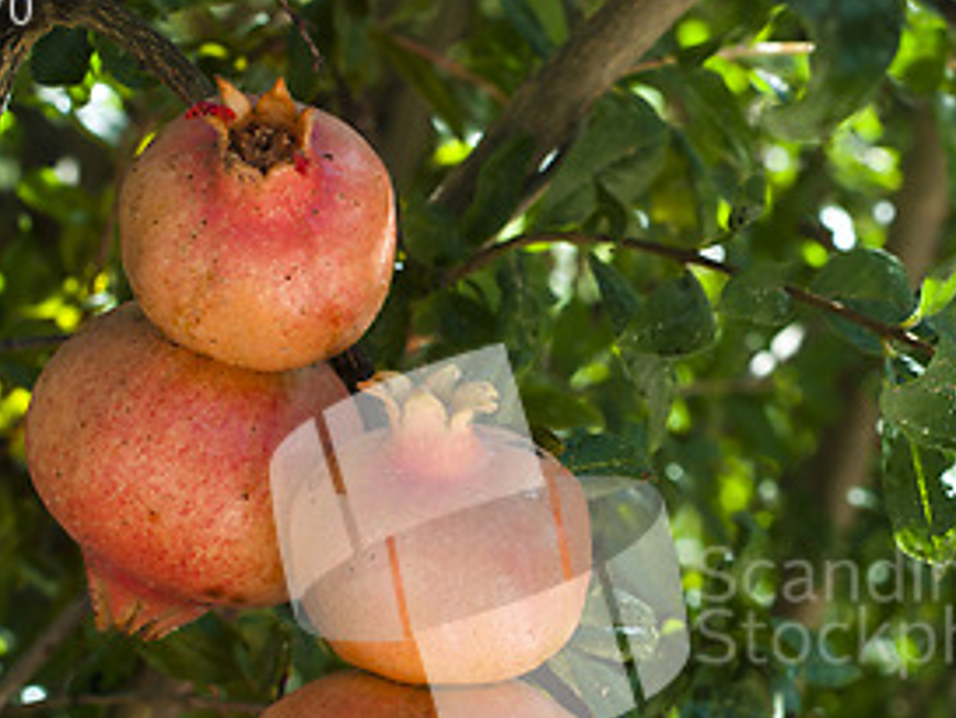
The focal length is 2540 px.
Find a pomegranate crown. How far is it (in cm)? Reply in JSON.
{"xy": [432, 411], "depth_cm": 60.7}
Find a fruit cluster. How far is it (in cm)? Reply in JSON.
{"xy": [379, 590], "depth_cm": 59.9}
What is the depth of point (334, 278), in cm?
60.1
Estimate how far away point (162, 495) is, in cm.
60.5
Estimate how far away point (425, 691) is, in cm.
61.9
